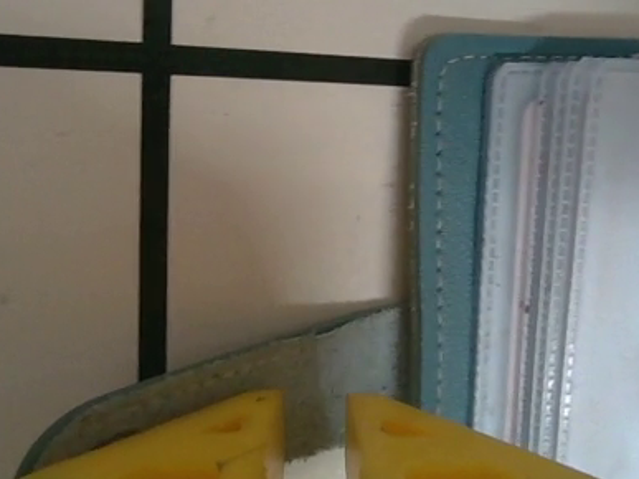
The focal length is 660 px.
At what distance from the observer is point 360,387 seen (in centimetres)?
10.4

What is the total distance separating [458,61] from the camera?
3.80 inches

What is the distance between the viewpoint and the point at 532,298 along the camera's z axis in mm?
109

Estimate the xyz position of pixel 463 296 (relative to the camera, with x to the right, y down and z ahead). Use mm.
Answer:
(23, 9, 106)

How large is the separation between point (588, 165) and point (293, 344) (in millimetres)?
56

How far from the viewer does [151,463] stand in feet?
0.24

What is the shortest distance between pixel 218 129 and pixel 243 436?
1.57 inches

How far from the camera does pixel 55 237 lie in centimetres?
8.5

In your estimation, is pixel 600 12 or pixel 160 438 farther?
pixel 600 12

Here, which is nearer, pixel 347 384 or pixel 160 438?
pixel 160 438

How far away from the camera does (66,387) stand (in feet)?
0.29

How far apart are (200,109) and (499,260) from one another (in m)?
0.05

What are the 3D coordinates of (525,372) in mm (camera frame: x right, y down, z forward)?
(34, 22, 112)

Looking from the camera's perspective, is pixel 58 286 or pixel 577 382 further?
pixel 577 382

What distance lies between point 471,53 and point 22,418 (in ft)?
0.27

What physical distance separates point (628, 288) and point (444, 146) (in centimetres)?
4.3

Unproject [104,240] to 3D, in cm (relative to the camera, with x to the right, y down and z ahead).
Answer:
(-2.9, 0.0, 8.7)

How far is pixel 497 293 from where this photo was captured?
10.7 centimetres

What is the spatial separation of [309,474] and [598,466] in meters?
0.05

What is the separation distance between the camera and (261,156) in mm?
92

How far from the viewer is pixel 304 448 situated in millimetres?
104
